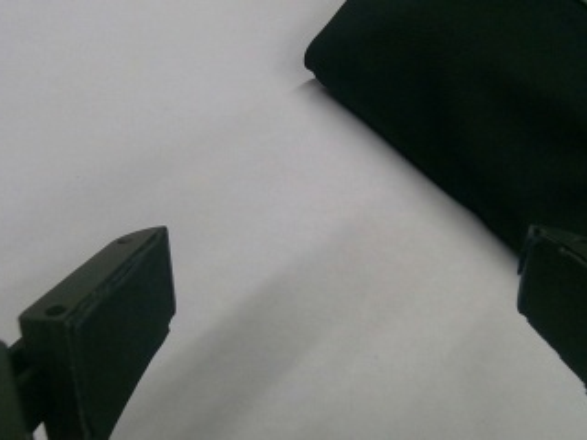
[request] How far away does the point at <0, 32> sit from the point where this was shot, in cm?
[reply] 20.4
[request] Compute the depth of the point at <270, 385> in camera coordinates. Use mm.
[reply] 131
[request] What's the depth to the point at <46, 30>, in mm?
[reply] 211
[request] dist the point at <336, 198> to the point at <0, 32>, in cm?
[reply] 19.0
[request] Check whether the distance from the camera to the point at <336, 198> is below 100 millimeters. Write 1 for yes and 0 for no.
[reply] 0
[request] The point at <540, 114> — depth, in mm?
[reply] 185
